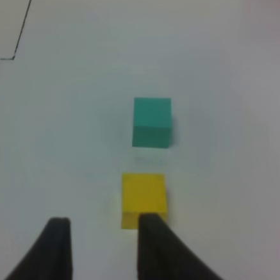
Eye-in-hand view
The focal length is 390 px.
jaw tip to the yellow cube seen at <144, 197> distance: 9.7 inches
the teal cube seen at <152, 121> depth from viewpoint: 16.1 inches
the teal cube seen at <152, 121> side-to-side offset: 2.9 inches to the right
